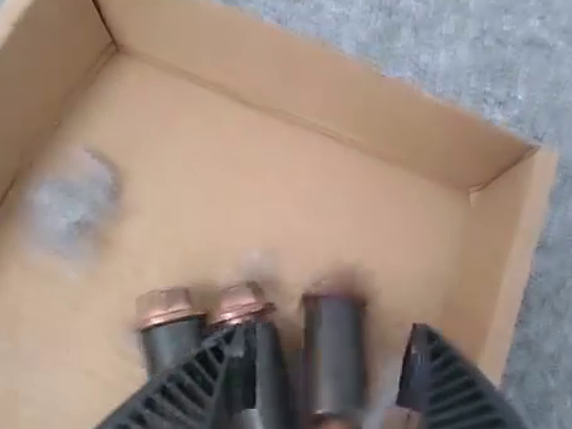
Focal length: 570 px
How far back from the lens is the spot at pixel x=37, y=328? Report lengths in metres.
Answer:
0.170 m
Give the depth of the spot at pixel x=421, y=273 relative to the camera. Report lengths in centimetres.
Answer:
18.6 cm
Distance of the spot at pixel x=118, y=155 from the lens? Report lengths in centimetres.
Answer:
19.3 cm
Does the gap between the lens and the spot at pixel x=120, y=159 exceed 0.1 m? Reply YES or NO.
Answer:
YES
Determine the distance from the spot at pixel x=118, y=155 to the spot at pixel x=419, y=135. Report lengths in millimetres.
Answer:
99 mm
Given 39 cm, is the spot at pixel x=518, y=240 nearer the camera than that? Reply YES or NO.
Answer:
YES
